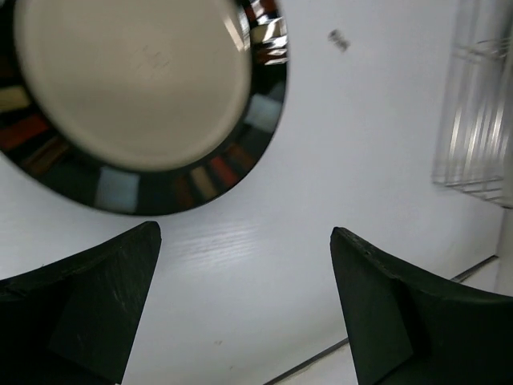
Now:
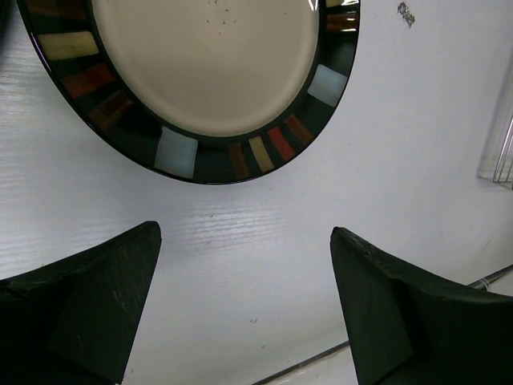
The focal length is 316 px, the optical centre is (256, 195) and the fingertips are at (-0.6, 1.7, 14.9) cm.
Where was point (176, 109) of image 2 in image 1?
[113, 148]
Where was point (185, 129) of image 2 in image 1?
[125, 167]
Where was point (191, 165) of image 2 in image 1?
[134, 200]
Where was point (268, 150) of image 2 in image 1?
[210, 178]
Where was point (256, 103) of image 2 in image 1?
[196, 136]
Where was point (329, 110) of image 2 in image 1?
[267, 135]
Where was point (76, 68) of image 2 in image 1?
[3, 124]
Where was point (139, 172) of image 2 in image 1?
[77, 210]
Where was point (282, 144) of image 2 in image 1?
[224, 172]
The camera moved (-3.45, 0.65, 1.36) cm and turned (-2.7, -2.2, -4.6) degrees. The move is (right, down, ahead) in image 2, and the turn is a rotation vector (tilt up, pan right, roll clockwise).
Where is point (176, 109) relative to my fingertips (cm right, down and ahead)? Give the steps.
Same point in image 1: (113, 148)
Lens distortion: small
Without the rotation = (113, 148) rotated by (2.7, 2.2, 4.6) degrees = (131, 123)
Shift in x = 131 - 176 = -45 px
Pixels from centre = 131 - 256 = -125 px
Depth = (focal length * move right - pixels from centre * move ahead) / shift = (316 * (-3.45) - (-125) * 1.36) / (-45) = (-1090.2 - (-170)) / (-45) = -920.2 / (-45) = 20.4 cm
Right of the camera = (x - centre x) * depth / focal length = (176 - 256) * 20.4 / 316 = -5.2 cm
Down from the camera = (y - centre y) * depth / focal length = (109 - 195) * 20.4 / 316 = -5.6 cm
From the fingertips = (right, down, depth) - fingertips = (-5.2, -5.6, 20.4) - (-0.6, 1.7, 14.9) = (-4.6, -7.3, 5.5) cm
If I closed now, would that point be between the fingertips? no
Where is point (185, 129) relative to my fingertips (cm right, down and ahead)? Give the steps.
Same point in image 1: (125, 167)
Lens distortion: small
Without the rotation = (125, 167) rotated by (2.7, 2.2, 4.6) degrees = (141, 143)
Shift in x = 141 - 185 = -44 px
Pixels from centre = 141 - 256 = -115 px
Depth = (focal length * move right - pixels from centre * move ahead) / shift = (316 * (-3.45) - (-115) * 1.36) / (-44) = (-1090.2 - (-156.4)) / (-44) = -933.8 / (-44) = 21.2 cm
Right of the camera = (x - centre x) * depth / focal length = (185 - 256) * 21.2 / 316 = -4.8 cm
Down from the camera = (y - centre y) * depth / focal length = (129 - 195) * 21.2 / 316 = -4.4 cm
From the fingertips = (right, down, depth) - fingertips = (-4.8, -4.4, 21.2) - (-0.6, 1.7, 14.9) = (-4.2, -6.1, 6.3) cm
If I closed now, would that point be between the fingertips? no
